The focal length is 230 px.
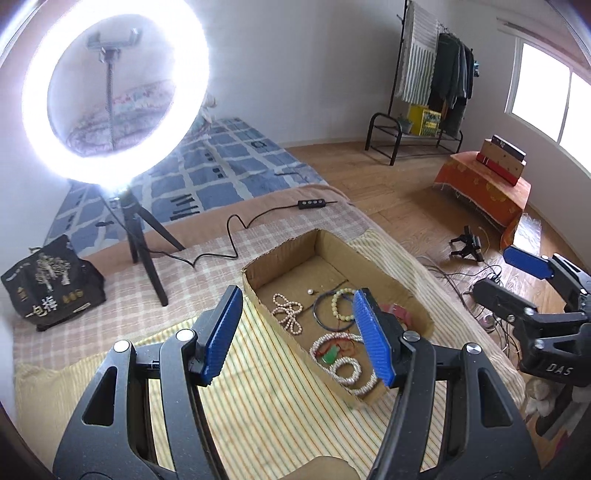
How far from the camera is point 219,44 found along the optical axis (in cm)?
98.6

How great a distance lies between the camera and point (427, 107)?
167.1 cm

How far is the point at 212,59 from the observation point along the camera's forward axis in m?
1.035

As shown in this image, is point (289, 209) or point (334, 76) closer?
point (289, 209)

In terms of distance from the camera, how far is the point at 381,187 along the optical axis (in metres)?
1.373

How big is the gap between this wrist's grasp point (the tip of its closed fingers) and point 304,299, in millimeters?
236

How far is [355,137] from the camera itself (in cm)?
201.5

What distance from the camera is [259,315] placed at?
1.088 feet

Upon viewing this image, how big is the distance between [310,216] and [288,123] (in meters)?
1.362

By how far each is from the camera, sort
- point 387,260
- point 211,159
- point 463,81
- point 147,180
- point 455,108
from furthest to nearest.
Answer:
point 455,108 → point 463,81 → point 211,159 → point 147,180 → point 387,260

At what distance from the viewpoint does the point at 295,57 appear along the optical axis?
126.5 centimetres

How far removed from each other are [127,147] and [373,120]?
6.176ft

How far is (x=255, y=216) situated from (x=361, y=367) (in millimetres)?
384

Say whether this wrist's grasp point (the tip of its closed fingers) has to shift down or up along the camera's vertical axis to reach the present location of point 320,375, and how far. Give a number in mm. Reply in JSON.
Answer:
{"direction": "down", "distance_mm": 143}

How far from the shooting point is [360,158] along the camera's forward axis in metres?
1.707

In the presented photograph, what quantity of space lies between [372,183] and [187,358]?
1494mm

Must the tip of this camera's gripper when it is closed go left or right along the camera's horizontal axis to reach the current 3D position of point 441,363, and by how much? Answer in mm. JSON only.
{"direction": "right", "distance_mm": 54}

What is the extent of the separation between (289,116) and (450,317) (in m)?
1.673

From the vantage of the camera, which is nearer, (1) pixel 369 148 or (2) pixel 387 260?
(2) pixel 387 260

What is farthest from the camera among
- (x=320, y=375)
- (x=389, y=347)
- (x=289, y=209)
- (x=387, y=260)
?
(x=289, y=209)

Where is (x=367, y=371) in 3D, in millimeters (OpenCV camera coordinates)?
(100, 194, 264)

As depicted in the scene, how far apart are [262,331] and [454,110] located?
2.525 metres

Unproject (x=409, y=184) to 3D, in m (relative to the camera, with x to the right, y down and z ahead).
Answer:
(0.810, -0.343, 1.459)

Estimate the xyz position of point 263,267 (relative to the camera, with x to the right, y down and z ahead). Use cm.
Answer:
(-5.1, 5.4, 35.3)

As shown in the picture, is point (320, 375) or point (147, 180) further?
point (147, 180)

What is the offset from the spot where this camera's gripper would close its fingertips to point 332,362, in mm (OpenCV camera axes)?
(49, 143, 142)

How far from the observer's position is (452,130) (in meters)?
1.797
